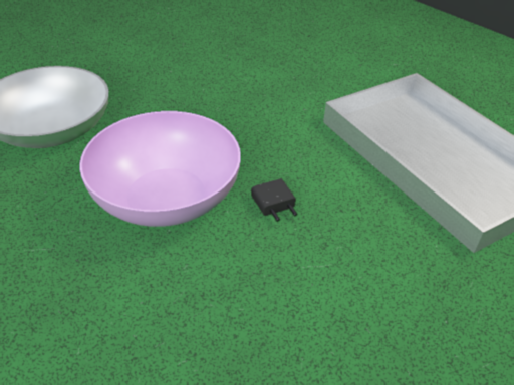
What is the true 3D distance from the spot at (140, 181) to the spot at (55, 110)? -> 18cm
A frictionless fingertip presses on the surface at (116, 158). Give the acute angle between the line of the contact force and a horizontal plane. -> 41°
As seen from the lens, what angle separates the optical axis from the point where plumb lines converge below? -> 47°
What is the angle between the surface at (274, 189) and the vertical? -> 90°
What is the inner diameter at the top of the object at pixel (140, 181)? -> 15cm
